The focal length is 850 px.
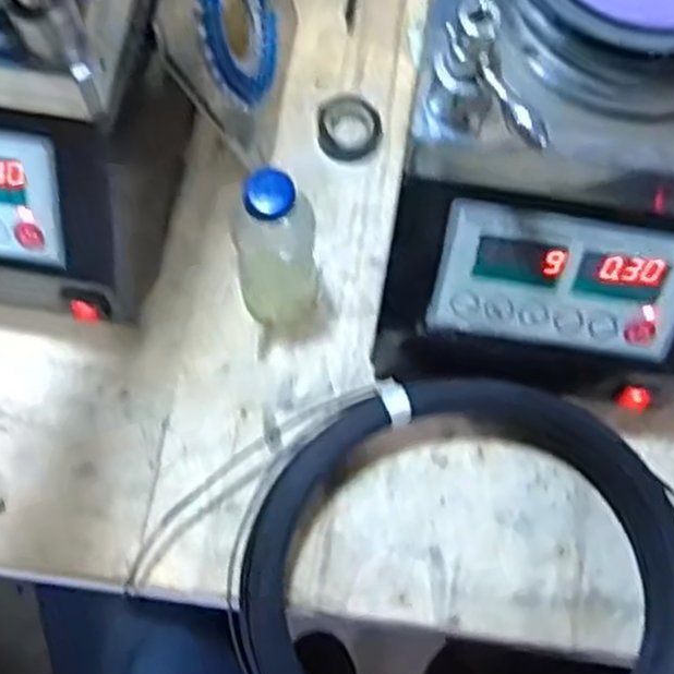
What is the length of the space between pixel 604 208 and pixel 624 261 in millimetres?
40

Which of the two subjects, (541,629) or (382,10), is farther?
(382,10)

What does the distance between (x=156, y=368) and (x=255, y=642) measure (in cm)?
22.6

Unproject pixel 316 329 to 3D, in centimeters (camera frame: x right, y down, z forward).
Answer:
(-1.6, -0.5, 67.4)

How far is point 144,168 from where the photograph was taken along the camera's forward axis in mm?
708

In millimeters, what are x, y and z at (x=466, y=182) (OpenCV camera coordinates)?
(74, -88, 497)

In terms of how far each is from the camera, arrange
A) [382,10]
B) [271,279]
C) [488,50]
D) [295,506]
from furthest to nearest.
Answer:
[382,10] → [271,279] → [295,506] → [488,50]

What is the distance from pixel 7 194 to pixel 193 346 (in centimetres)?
18.4

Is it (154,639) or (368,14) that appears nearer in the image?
(154,639)

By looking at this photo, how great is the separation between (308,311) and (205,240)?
101 millimetres

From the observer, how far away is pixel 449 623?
59.9 cm

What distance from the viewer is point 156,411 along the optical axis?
0.65 meters

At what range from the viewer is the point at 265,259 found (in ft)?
2.25

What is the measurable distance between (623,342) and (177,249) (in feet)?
1.15

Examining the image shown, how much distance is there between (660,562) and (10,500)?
1.556 feet

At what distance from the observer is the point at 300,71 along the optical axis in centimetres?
75.8

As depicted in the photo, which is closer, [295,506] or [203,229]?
[295,506]

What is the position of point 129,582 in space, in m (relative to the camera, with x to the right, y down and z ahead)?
(-0.150, 0.177, 0.595)

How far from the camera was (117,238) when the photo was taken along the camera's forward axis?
55.6 cm

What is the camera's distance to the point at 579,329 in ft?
1.78

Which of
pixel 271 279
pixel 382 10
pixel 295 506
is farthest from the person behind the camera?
pixel 382 10

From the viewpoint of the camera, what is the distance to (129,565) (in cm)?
59.6

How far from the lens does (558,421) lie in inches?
24.70
